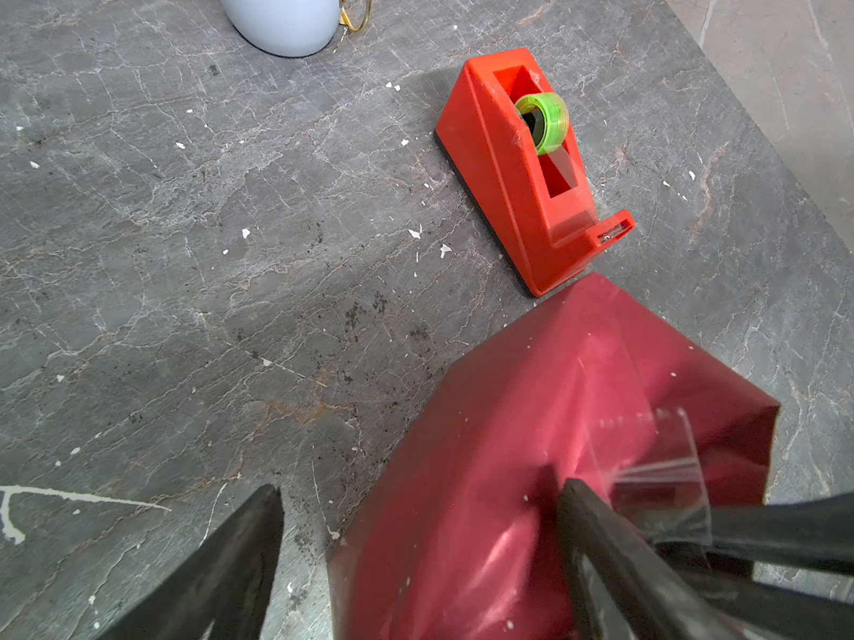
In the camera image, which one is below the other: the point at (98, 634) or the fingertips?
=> the point at (98, 634)
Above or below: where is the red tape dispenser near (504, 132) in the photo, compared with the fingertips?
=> above
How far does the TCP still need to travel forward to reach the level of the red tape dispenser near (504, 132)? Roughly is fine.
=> 0.20 m
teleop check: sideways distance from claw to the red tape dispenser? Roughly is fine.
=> right: 0.06 m
